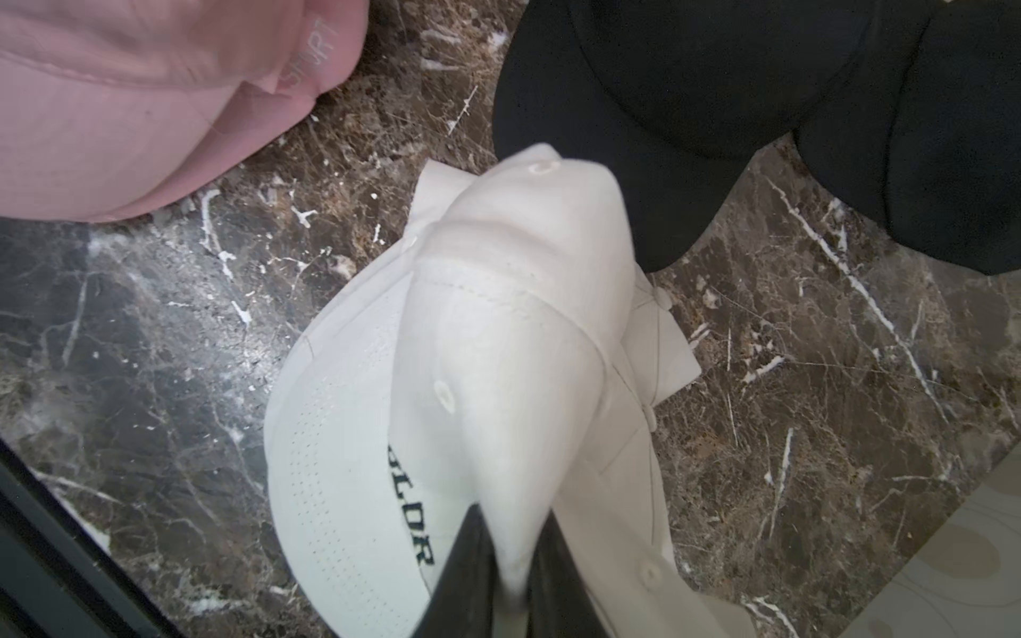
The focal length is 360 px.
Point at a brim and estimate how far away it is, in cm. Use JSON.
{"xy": [554, 107], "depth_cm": 21.5}
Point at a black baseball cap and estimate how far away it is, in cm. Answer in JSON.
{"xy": [657, 89], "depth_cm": 19.4}
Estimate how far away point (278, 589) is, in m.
0.217
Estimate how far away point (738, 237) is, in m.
0.270
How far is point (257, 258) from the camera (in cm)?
20.5
